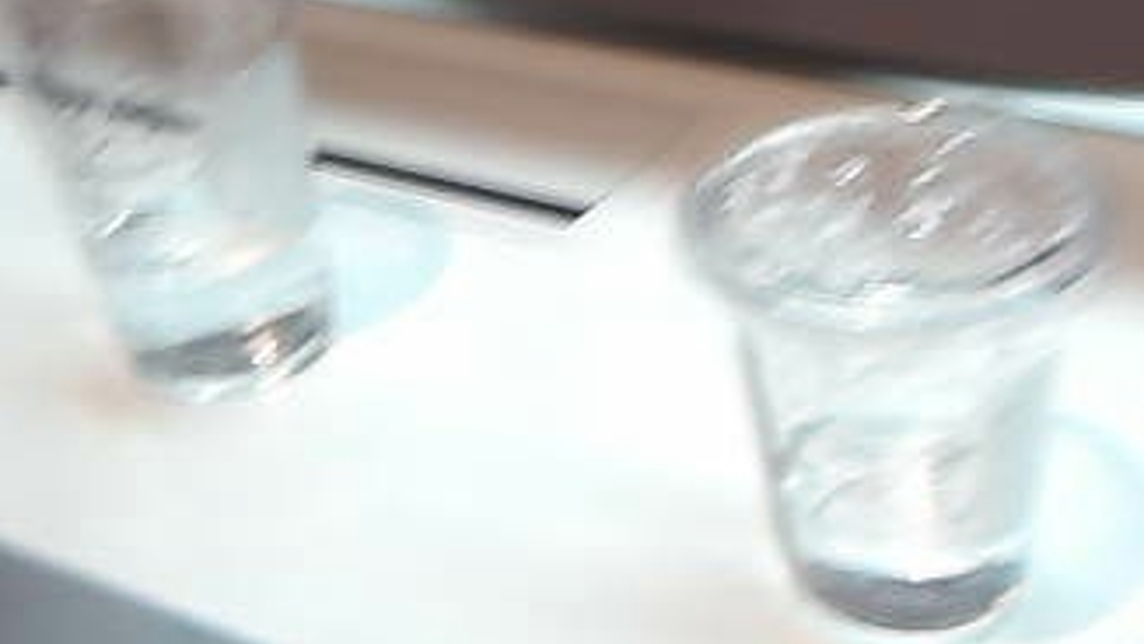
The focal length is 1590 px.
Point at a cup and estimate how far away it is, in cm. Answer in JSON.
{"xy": [893, 250], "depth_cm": 33.3}
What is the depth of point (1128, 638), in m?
0.374
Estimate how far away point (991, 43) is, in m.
0.592
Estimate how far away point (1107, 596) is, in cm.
38.7
